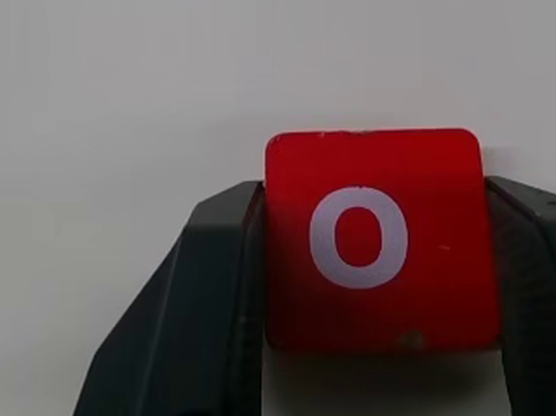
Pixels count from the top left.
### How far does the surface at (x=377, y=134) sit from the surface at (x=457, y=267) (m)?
0.021 m.

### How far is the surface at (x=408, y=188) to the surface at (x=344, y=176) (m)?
0.009 m.

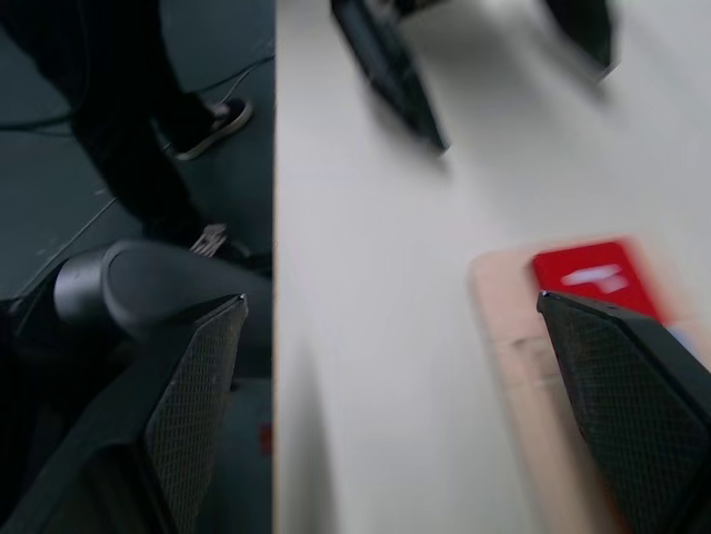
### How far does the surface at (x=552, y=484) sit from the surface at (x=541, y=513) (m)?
0.007 m.

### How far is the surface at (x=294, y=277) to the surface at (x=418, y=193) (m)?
0.054 m.

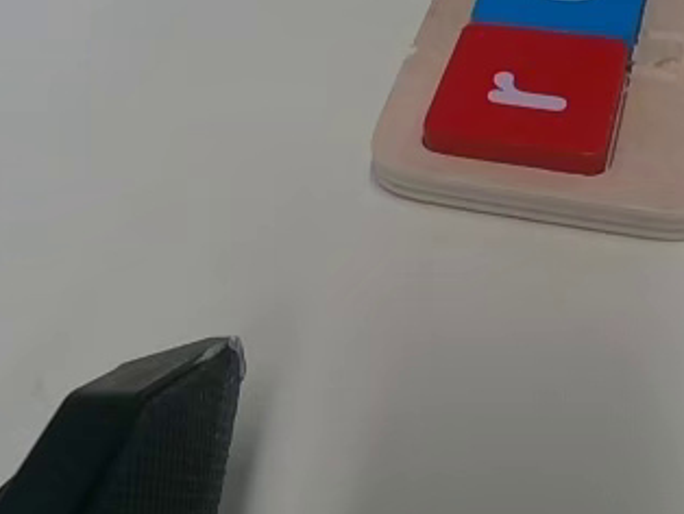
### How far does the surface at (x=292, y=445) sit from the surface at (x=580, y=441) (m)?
0.039 m.

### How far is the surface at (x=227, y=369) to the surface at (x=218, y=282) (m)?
0.037 m.

